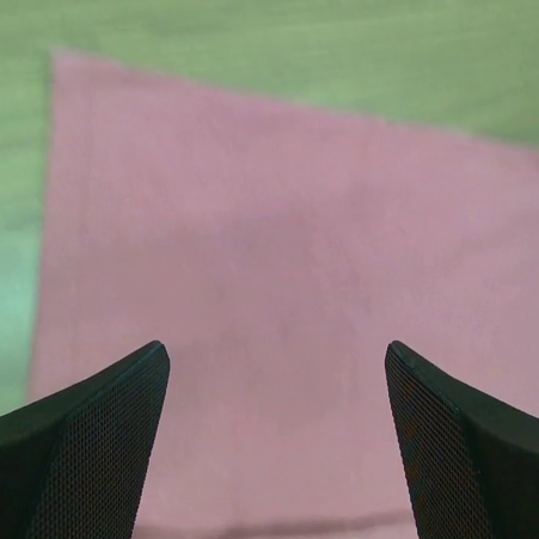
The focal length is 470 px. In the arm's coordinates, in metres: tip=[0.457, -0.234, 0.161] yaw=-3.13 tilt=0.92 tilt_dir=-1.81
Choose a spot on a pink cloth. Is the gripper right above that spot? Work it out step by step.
Pink cloth: at (270, 238)
Where the gripper would land: (213, 324)
Offset right in the picture ≈ 0.036 m
Offset up in the picture ≈ 0.053 m
Picture right, in the arm's axes = (cos(yaw), sin(yaw)) = (cos(-3.13), sin(-3.13)) = (-1.000, -0.012)
Picture up, in the arm's axes = (-sin(yaw), cos(yaw)) = (0.012, -1.000)
Move = offset right * picture right + offset up * picture up = 0.036 * (-1.000, -0.012) + 0.053 * (0.012, -1.000) = (-0.035, -0.053) m
Target = tip + move = (0.457, -0.234) + (-0.035, -0.053) = (0.422, -0.287) m
Length of the move = sqrt((-0.035)^2 + (-0.053)^2) = 0.064 m
Lined up (within 0.02 m)? 0.064 >= 0.02, so no
